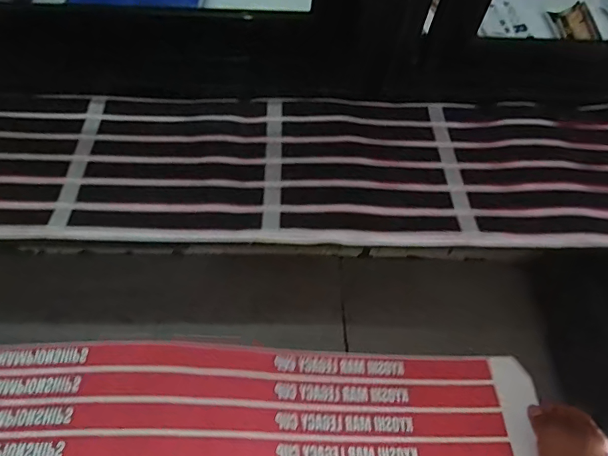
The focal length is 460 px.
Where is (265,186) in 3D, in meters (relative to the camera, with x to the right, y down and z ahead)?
(-0.045, -0.047, 0.519)

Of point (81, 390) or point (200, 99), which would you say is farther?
point (200, 99)

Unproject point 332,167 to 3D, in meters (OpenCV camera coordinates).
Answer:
(0.033, -0.073, 0.551)

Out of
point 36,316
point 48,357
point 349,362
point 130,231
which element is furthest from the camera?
point 36,316

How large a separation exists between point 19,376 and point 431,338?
563 mm

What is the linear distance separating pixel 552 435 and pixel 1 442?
0.609 meters

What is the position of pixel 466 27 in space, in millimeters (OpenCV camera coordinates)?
(186, -232, 536)

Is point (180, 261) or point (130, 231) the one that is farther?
point (180, 261)

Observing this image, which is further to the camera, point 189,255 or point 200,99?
point 189,255

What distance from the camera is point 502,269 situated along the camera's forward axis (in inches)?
32.33

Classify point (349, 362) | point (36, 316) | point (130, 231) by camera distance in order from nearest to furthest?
point (130, 231) → point (349, 362) → point (36, 316)

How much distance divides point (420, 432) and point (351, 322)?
0.202 m

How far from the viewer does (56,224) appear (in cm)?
47.0

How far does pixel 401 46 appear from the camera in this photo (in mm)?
542

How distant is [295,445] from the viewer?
1.757ft

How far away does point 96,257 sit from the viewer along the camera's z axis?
748mm

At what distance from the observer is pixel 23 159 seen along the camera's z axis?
1.695 ft

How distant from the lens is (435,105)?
24.12 inches

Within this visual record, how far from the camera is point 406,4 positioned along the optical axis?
492 millimetres

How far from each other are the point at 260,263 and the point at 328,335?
166 millimetres

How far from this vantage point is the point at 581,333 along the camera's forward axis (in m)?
0.655

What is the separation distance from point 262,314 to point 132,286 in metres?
0.217

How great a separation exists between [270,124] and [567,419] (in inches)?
19.98
